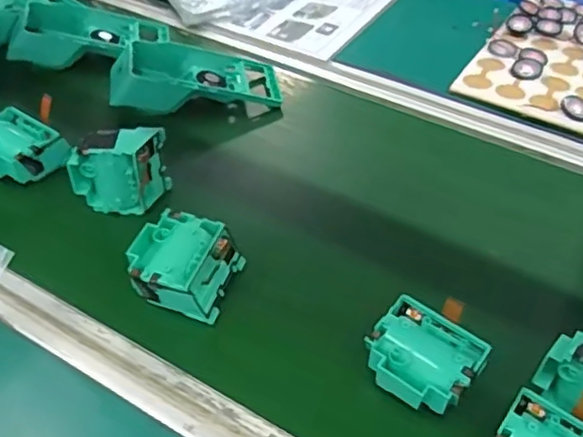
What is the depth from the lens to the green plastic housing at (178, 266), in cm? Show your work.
Edge pixels: (129, 245), (224, 295)
True span parallel to the image plane ≈ 8.8 cm
Apparent span = √((224 − 129)² + (295 − 245)²) = 107 px
Focal length ≈ 610 px
Distance = focal length × true span ÷ apparent span = 610 × 8.8 ÷ 107 = 50.2 cm
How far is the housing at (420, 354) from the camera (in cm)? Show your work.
Edge pixels: (373, 327), (468, 387)
True span parallel to the image plane ≈ 8.1 cm
Apparent span = √((468 − 373)² + (387 − 327)²) = 112 px
Distance = focal length × true span ÷ apparent span = 610 × 8.1 ÷ 112 = 44.1 cm
